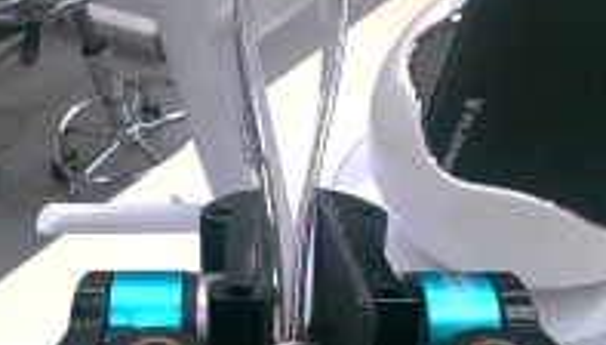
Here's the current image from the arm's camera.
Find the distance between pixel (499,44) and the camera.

10.0 inches

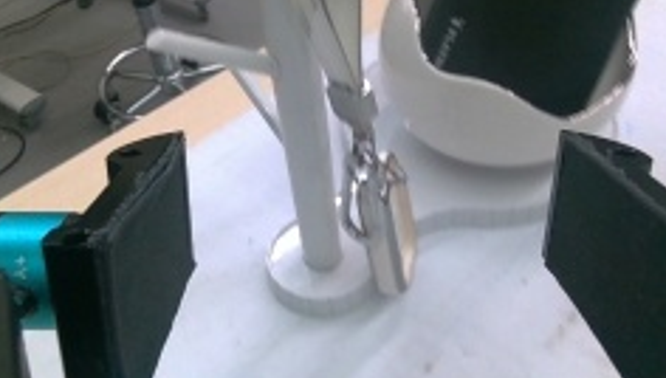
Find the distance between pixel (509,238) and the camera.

13.0 inches

